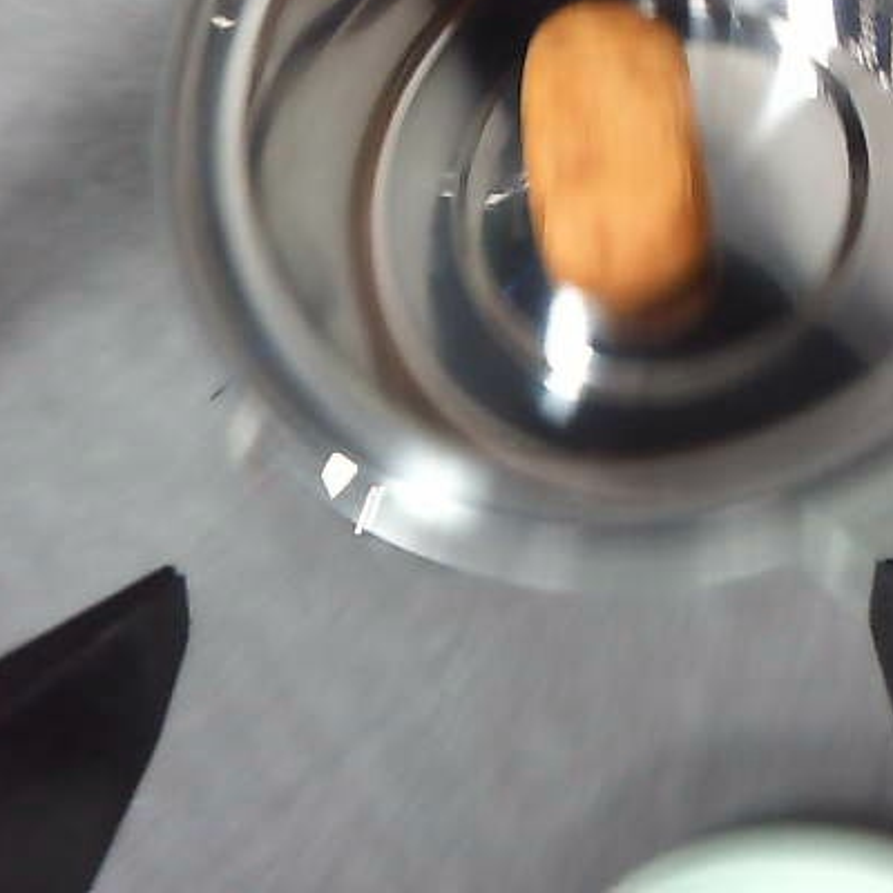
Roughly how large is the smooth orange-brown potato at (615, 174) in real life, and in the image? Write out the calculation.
Actual size ≈ 9.4 cm
Endpoints: (590, 1), (636, 319)
Size in the image = √((636 - 590)² + (319 - 1)²) = 321 px
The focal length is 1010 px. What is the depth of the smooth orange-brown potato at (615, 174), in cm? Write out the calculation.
Distance from the camera = focal length × actual size / size in the image = 1010 × 9.4 / 321 = 29.6 cm
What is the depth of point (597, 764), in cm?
33.1
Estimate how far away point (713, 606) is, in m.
0.33
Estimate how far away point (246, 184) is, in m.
0.28
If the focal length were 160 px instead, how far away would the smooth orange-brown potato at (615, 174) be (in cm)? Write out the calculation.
Distance from the camera = focal length × actual size / size in the image = 160 × 9.4 / 321 = 4.7 cm
